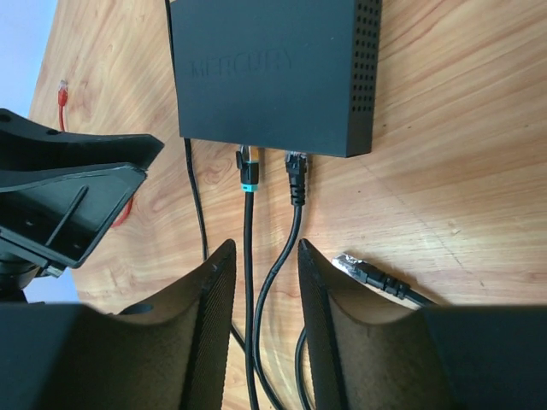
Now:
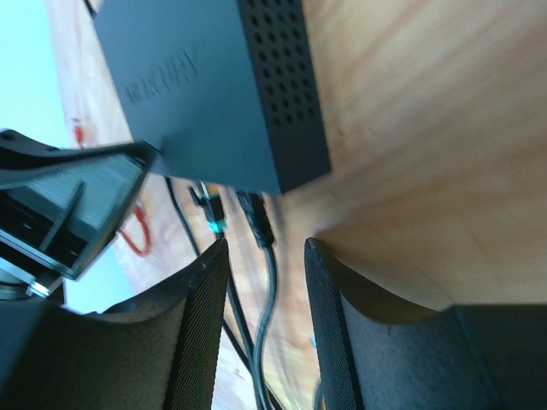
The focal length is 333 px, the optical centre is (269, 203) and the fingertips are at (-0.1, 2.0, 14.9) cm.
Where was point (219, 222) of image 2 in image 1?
[253, 184]
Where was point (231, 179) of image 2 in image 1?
[297, 146]
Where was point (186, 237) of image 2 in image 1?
[190, 205]
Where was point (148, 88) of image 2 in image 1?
[223, 67]
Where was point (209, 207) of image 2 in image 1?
[249, 170]
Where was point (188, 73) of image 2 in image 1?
[281, 64]
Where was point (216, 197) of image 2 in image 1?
[256, 163]
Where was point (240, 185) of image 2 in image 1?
[306, 150]
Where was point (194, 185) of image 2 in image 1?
[242, 150]
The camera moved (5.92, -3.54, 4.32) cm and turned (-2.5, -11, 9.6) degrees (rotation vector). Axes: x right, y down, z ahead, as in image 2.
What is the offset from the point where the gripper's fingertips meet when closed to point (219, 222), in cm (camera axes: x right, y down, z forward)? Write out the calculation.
In image 1: (253, 184)
Lens distortion: small
With the camera's turn undone = (253, 184) rotated by (2.5, 11, -9.6) degrees = (313, 167)
Shift in x = 313 - 219 = 94 px
Pixels from centre = 313 - 269 = 44 px
Depth = (focal length * move right - pixels from centre * move ahead) / shift = (333 * 5.92 - 44 * 4.32) / 94 = (1971.36 - 190.08) / 94 = 1781.28 / 94 = 18.9 cm
Right of the camera = (x - centre x) * depth / focal length = (219 - 269) * 18.9 / 333 = -2.8 cm
Down from the camera = (y - centre y) * depth / focal length = (222 - 203) * 18.9 / 333 = 1.1 cm
From the fingertips = (right, down, depth) - fingertips = (-2.8, 1.1, 18.9) - (-0.1, 2.0, 14.9) = (-2.7, -0.9, 4.0) cm
Is that point where the fingertips would close? no
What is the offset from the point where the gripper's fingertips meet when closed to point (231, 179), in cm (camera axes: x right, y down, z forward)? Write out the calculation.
In image 1: (297, 146)
Lens distortion: small
With the camera's turn undone = (297, 146) rotated by (2.5, 11, -9.6) degrees = (352, 119)
Shift in x = 352 - 231 = 121 px
Pixels from centre = 352 - 269 = 83 px
Depth = (focal length * move right - pixels from centre * move ahead) / shift = (333 * 5.92 - 83 * 4.32) / 121 = (1971.36 - 358.56) / 121 = 1612.8 / 121 = 13.3 cm
Right of the camera = (x - centre x) * depth / focal length = (231 - 269) * 13.3 / 333 = -1.5 cm
Down from the camera = (y - centre y) * depth / focal length = (179 - 203) * 13.3 / 333 = -1.0 cm
From the fingertips = (right, down, depth) - fingertips = (-1.5, -1.0, 13.3) - (-0.1, 2.0, 14.9) = (-1.4, -3.0, -1.6) cm
Is that point where the fingertips would close? no
